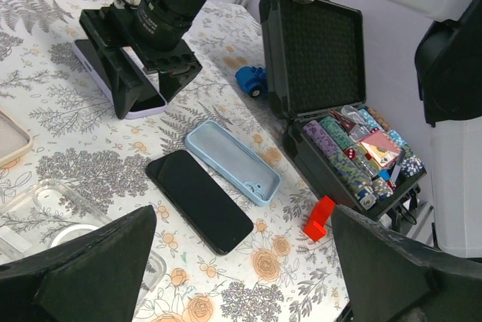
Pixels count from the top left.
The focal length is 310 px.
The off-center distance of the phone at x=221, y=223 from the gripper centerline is 0.026 m to the left.
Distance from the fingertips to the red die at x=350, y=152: 0.414 m.
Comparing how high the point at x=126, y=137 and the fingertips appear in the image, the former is higher.
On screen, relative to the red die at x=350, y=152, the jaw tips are lower.
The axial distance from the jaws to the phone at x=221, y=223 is 0.112 m.
